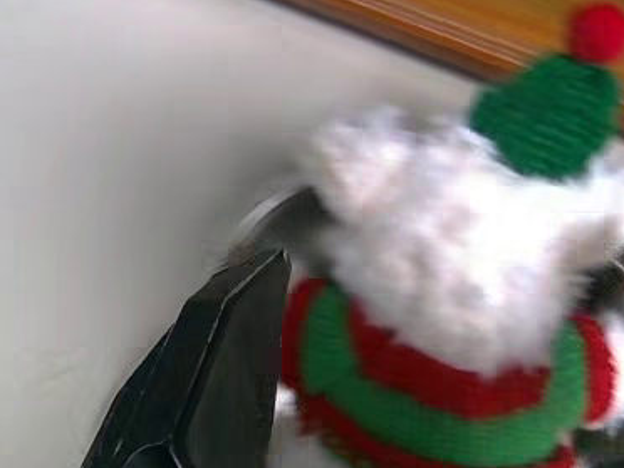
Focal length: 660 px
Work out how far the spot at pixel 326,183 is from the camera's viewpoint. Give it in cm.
approx. 15.2 cm
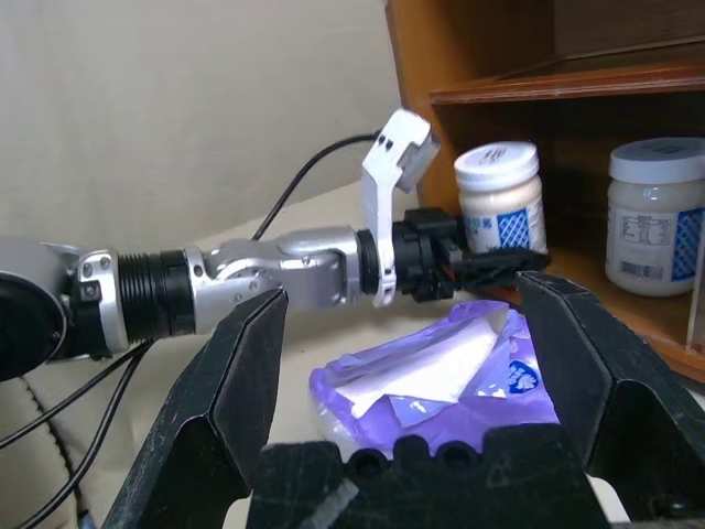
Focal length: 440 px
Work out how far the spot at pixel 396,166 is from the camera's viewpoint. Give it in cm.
approx. 26.9 cm
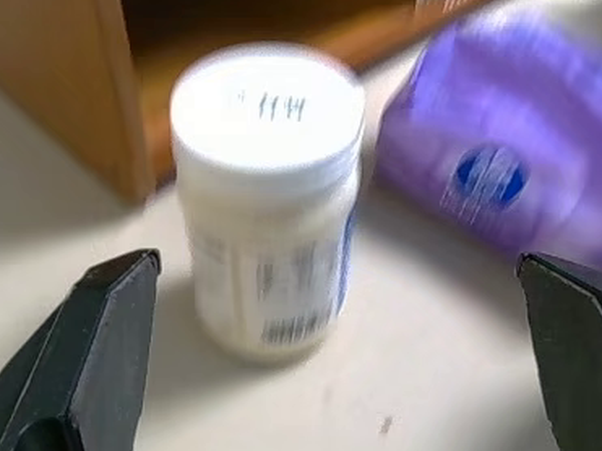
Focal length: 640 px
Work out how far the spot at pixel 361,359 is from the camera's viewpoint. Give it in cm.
approx. 20.7 cm
